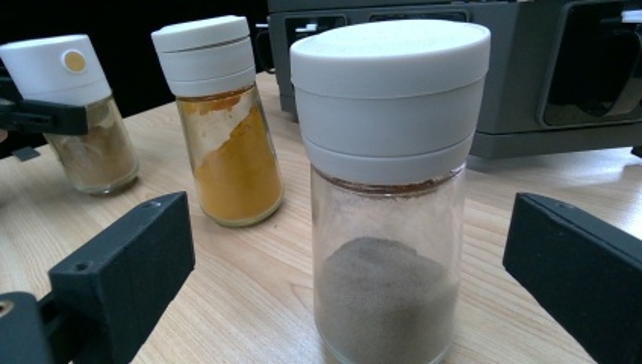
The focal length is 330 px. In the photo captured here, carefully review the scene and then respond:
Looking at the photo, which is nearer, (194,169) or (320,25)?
(194,169)

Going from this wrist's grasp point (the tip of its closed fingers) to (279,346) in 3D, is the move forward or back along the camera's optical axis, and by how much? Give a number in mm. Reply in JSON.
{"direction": "forward", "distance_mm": 36}

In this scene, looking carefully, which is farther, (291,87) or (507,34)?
(291,87)

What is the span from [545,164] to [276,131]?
27.2 centimetres

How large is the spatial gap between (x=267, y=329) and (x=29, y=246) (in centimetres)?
20.3

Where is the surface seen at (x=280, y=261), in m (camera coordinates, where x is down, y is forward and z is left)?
(0.048, 0.197, 0.024)

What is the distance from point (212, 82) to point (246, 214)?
89mm

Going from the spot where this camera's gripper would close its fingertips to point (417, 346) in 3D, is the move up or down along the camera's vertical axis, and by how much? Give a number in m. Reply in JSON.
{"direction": "down", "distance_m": 0.052}

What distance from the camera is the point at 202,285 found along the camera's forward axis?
0.187 m

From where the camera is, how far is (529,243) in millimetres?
80

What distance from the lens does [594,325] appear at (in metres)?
0.066

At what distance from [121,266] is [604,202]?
0.889 ft

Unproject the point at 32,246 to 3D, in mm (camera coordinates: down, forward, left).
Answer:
(47, 237, 209)

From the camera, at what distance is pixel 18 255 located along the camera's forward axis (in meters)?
0.229

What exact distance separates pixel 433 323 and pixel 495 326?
0.052m

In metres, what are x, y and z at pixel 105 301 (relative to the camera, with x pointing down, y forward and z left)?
(0.022, 0.059, 0.039)

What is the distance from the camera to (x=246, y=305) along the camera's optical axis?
171 millimetres

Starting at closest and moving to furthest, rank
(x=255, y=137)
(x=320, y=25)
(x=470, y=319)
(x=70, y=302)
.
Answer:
(x=70, y=302), (x=470, y=319), (x=255, y=137), (x=320, y=25)

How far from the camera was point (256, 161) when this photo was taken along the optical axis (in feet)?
0.678

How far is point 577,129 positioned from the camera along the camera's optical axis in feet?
0.794

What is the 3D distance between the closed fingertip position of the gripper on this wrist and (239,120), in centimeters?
10.1

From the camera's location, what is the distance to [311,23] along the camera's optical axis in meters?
0.308

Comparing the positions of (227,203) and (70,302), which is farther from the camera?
(227,203)

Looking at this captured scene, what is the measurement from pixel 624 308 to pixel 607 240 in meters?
0.012

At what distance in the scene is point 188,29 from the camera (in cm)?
15.6

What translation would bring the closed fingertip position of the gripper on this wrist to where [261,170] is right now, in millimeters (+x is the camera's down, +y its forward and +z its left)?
(-14, 99, 47)

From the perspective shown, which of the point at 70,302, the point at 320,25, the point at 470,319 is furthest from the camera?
the point at 320,25
